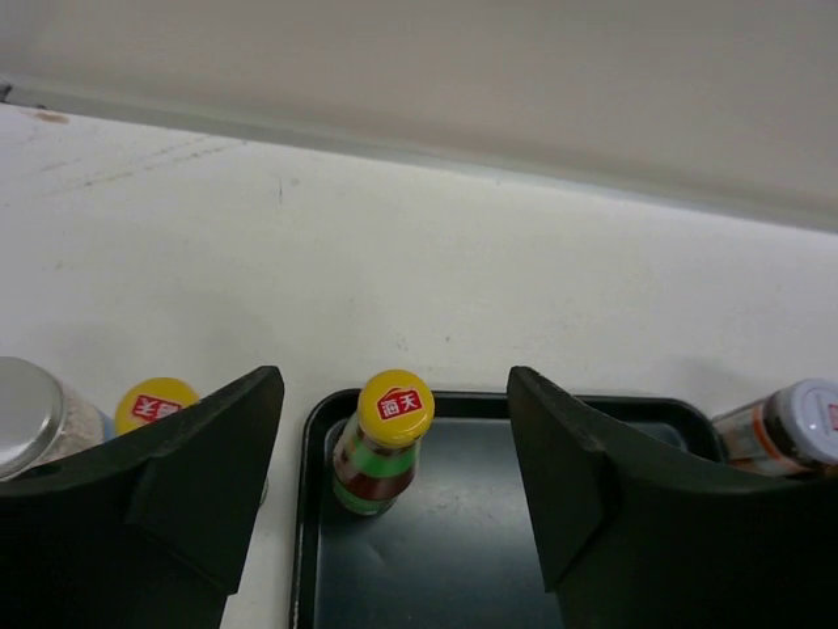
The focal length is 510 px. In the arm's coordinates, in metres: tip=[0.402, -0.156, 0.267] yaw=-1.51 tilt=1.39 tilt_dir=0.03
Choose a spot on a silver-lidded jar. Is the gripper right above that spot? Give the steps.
Silver-lidded jar: pixel (47, 422)
Where the gripper would land: (355, 481)
Error right in the image ≈ -0.146 m
Error up in the image ≈ 0.016 m
Image right, in the arm's axes = (cos(yaw), sin(yaw)) = (cos(-1.51), sin(-1.51)) = (0.061, -0.998)
Image up, in the arm's axes = (-sin(yaw), cos(yaw)) = (0.998, 0.061)
Move = error right × image right + error up × image up = -0.146 × (0.061, -0.998) + 0.016 × (0.998, 0.061) = (0.007, 0.147) m
Goal = tip + move = (0.402, -0.156) + (0.007, 0.147) = (0.409, -0.009) m
Length of the move = √(0.007² + 0.147²) = 0.147 m
Lined up (within 0.02 m)? 0.147 ≥ 0.02, so no
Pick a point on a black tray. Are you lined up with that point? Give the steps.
Black tray: pixel (447, 560)
Where the gripper would land: (355, 481)
Error right in the image ≈ 0.077 m
Error up in the image ≈ -0.031 m
Image right, in the arm's axes = (cos(yaw), sin(yaw)) = (cos(-1.51), sin(-1.51)) = (0.061, -0.998)
Image up, in the arm's axes = (-sin(yaw), cos(yaw)) = (0.998, 0.061)
Move = error right × image right + error up × image up = 0.077 × (0.061, -0.998) + (-0.031) × (0.998, 0.061) = (-0.026, -0.079) m
Goal = tip + move = (0.402, -0.156) + (-0.026, -0.079) = (0.376, -0.235) m
Length of the move = √((-0.026)² + (-0.079)²) = 0.083 m
Lined up (within 0.02 m)? 0.083 ≥ 0.02, so no
